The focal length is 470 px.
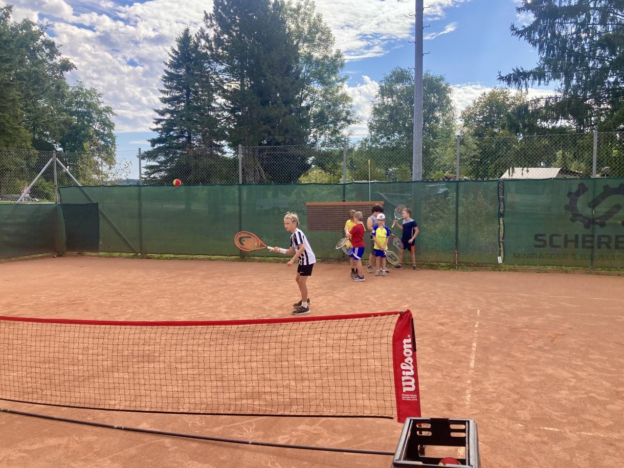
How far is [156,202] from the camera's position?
14.0 meters

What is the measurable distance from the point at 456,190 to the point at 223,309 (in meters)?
6.78

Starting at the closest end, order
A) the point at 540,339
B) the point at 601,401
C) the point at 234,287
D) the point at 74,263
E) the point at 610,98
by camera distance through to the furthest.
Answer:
the point at 601,401 < the point at 540,339 < the point at 234,287 < the point at 74,263 < the point at 610,98

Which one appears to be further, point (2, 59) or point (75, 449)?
point (2, 59)

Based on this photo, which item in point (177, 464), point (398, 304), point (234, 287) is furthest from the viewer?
point (234, 287)

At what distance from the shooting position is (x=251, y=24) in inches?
1464

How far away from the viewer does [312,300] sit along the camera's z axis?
8.02 metres

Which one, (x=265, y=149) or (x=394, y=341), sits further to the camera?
(x=265, y=149)

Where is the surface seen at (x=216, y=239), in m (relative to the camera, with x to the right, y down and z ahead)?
(-2.73, 0.15, 13.59)

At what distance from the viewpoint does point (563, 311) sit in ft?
23.3

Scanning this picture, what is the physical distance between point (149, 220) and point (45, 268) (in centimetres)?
304

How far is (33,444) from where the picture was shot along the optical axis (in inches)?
138

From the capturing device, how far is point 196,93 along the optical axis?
37098mm

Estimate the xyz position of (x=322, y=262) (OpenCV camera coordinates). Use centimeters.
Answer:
(28, 77, 1267)

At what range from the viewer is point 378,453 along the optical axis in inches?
125

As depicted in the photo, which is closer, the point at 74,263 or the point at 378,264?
the point at 378,264

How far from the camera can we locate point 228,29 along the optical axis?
3806 centimetres

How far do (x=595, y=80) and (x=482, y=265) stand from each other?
1239 cm

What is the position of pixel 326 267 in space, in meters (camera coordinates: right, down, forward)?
(0.37, 0.84, 11.95)

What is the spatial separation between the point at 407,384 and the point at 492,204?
8.92 metres

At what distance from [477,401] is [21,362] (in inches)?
187

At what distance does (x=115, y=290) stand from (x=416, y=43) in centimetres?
938

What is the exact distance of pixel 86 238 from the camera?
14.6 metres
